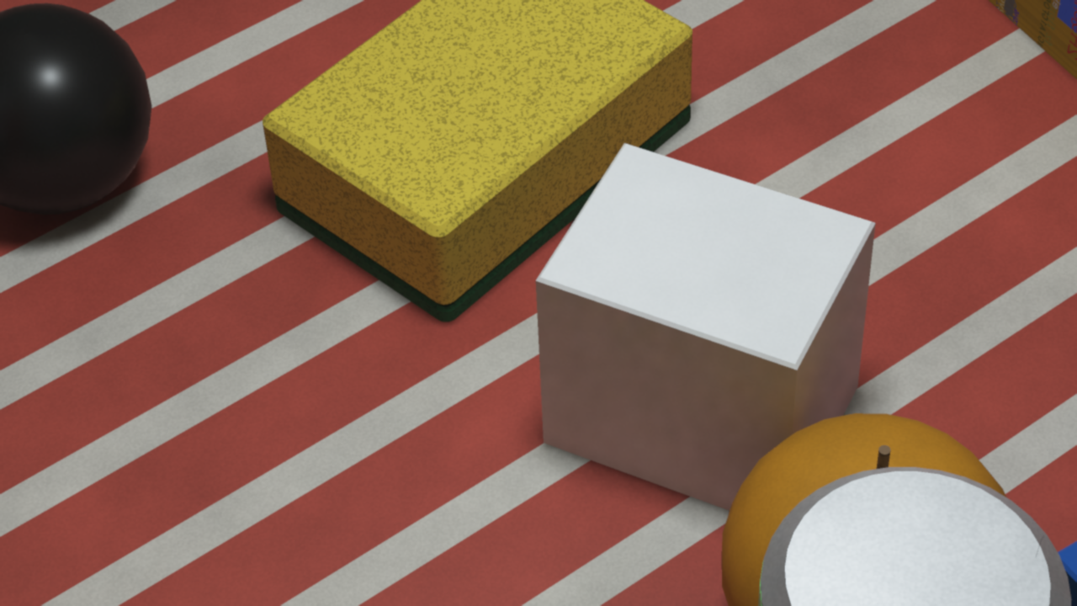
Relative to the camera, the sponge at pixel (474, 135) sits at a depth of 62 cm.
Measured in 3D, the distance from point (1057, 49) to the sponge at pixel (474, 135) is 18 cm.
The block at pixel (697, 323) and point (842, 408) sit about 7 cm from each other.
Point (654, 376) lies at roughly 56 cm from the camera.
